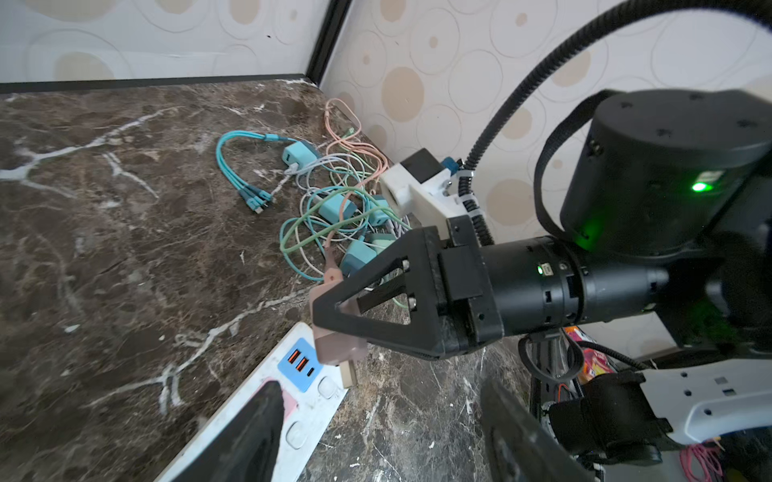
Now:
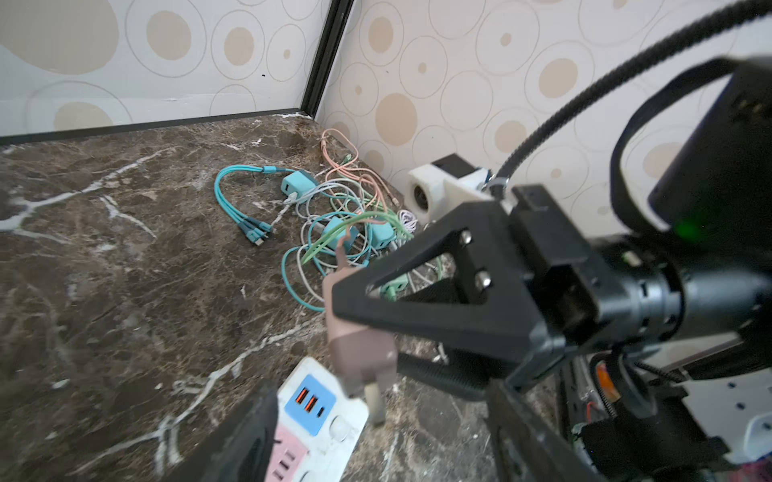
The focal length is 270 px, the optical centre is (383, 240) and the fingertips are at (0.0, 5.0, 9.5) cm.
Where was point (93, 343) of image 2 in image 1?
[100, 294]
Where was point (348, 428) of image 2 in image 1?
[335, 388]
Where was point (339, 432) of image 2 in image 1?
[326, 390]
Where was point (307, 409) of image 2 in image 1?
[298, 368]
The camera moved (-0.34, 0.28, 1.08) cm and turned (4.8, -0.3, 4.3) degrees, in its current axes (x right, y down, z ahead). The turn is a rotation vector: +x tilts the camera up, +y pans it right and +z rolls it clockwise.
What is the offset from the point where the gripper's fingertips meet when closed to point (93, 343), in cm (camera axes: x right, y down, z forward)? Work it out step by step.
In image 1: (100, 294)
Lens distortion: small
With the camera's turn undone = (100, 294) rotated by (-4.8, 0.3, -4.3) degrees = (102, 339)
Shift in x = 102 - 93 = 9 px, too small to triangulate
Depth by eye: about 21.1 cm
Right of the camera: about -22.8 cm
Down from the camera: about 7.5 cm
Offset = (right, down, depth) - fingertips = (-22.8, 7.5, 21.1) - (0.0, 5.0, 9.5) = (-22.8, 2.5, 11.6) cm
Between the fingers? no
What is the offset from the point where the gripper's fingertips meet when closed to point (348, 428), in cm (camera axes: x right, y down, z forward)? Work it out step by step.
In image 1: (335, 388)
Lens distortion: small
With the camera's turn undone = (335, 388) rotated by (-4.8, 0.3, -4.3) degrees = (347, 422)
Shift in y = 422 - 428 = -6 px, too small to triangulate
Depth by eye: about 23.2 cm
Right of the camera: about -3.0 cm
Down from the camera: about 15.2 cm
Offset = (right, down, depth) - fingertips = (-3.0, 15.2, 23.2) - (0.0, 5.0, 9.5) = (-3.0, 10.2, 13.7) cm
Between the fingers? no
